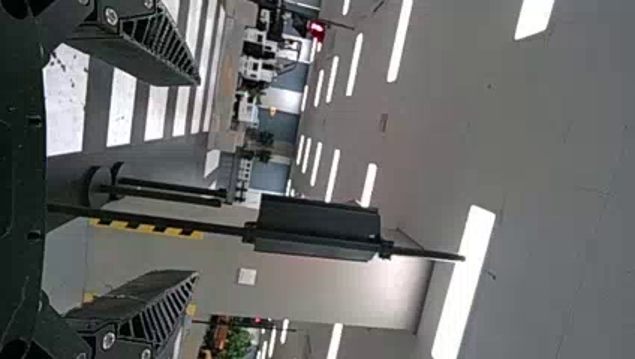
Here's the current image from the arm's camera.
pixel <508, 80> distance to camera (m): 2.15
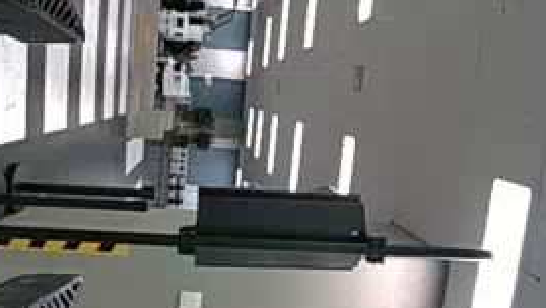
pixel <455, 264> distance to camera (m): 2.55
